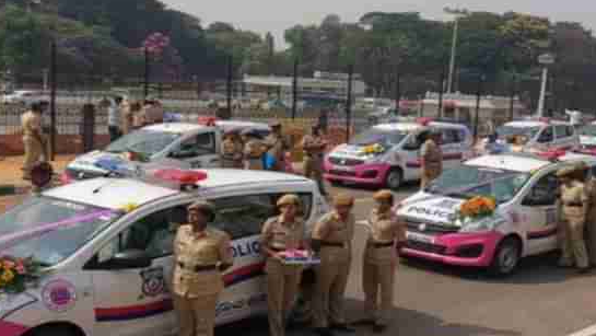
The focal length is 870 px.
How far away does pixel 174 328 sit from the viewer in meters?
7.64

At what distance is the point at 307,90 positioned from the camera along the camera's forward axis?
42.9m

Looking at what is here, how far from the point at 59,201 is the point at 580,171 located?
24.8 feet

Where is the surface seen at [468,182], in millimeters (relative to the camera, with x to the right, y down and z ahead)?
(2511, 209, 12804)

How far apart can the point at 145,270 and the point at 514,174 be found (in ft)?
22.9

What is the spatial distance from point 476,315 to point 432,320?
594mm

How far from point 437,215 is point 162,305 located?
532cm

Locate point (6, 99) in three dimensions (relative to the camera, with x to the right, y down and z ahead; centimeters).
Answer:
(-1151, -271, 3480)

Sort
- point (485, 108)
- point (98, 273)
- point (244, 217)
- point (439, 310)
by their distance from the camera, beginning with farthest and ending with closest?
point (485, 108) → point (439, 310) → point (244, 217) → point (98, 273)

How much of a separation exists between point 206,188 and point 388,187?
12.4 meters

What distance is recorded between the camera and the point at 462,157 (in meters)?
22.3

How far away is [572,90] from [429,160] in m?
56.1

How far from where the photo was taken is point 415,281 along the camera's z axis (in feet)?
37.1

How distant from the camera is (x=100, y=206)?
7613 mm

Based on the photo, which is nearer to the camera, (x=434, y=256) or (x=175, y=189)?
(x=175, y=189)

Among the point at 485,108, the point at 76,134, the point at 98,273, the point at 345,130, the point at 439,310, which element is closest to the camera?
the point at 98,273

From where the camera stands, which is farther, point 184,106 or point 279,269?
point 184,106

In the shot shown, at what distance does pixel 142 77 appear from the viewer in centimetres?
2595

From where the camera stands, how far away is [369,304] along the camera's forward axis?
9.25m

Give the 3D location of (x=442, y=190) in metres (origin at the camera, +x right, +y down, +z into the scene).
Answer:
(2.10, 0.33, 12.68)

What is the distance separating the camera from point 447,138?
72.0 ft

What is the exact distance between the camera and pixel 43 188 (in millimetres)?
12558

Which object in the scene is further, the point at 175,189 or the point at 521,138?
the point at 521,138
